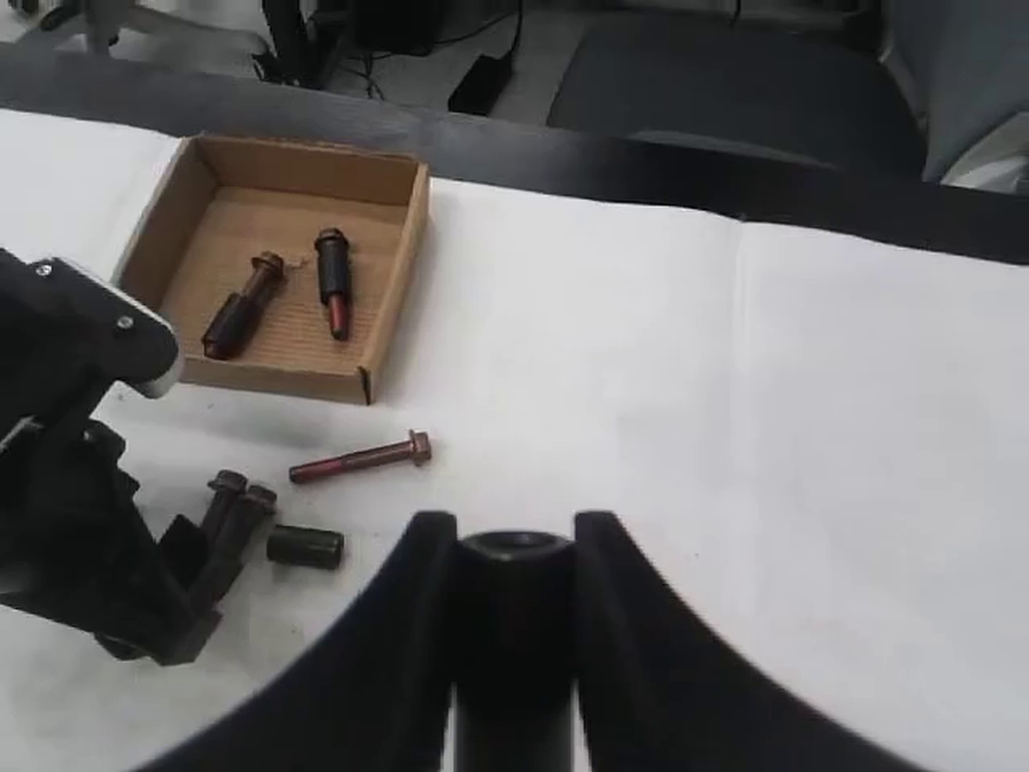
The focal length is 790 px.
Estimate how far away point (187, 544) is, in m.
0.318
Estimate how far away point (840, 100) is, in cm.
103.9
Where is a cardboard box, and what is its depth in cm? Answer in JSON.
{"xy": [233, 200], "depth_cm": 52.1}
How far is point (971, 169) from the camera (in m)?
0.722
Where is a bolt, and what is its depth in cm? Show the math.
Location: (415, 451)
Opposite edges: (293, 467), (430, 446)
Size in pixels = √((430 − 293)² + (467 − 446)²) = 139 px
Real size ≈ 7.3 cm
Depth = focal length × real size / size in pixels = 790 × 7.3 / 139 = 41.5 cm
